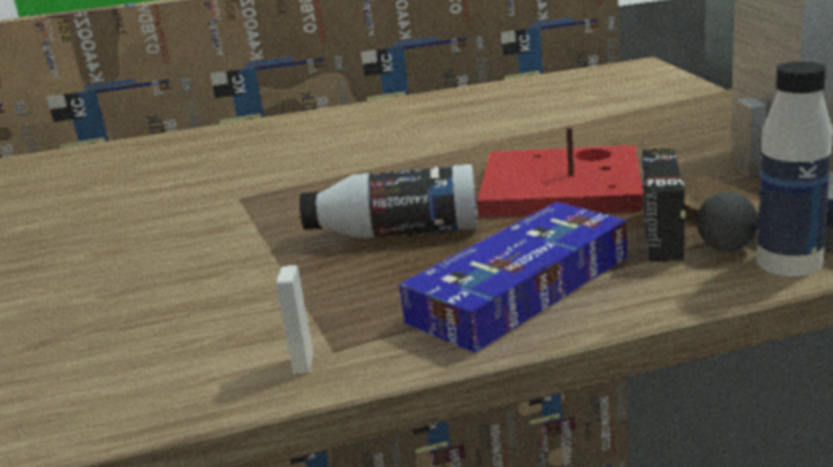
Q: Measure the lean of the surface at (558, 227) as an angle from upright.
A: roughly 90°
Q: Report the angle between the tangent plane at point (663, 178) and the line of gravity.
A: roughly 90°
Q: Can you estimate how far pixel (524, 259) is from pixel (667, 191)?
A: roughly 111mm
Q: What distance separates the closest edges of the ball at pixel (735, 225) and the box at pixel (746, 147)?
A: roughly 120mm
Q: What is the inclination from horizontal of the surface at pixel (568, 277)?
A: roughly 90°
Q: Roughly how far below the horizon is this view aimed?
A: roughly 24°
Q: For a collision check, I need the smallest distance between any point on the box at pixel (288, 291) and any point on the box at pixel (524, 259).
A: roughly 62mm
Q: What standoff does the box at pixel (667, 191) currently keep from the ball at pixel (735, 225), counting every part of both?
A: roughly 10mm
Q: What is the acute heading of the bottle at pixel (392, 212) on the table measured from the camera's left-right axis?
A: roughly 2°
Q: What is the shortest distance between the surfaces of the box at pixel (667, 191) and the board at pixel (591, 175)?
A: roughly 5mm
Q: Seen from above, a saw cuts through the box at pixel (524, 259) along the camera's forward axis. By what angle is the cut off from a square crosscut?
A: roughly 43°
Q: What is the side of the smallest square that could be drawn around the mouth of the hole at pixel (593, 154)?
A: roughly 33mm
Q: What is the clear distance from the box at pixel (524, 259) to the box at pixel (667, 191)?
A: roughly 15mm
